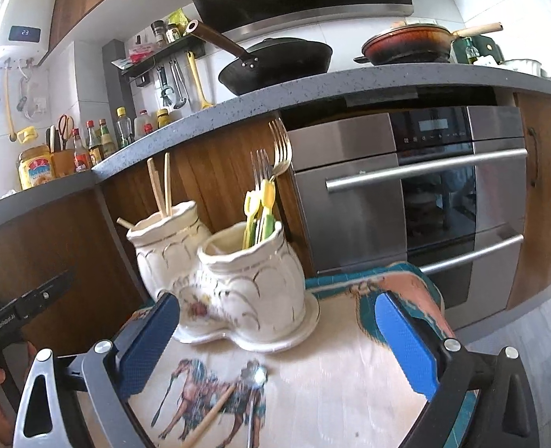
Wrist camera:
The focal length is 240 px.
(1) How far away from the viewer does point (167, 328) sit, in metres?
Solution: Estimated at 0.094 m.
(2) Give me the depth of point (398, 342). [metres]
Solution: The camera is 0.082 m from point (398, 342).
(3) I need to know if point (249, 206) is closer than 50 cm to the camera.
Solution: yep
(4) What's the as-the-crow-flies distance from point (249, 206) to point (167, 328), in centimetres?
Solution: Somewhere around 16.9 cm.
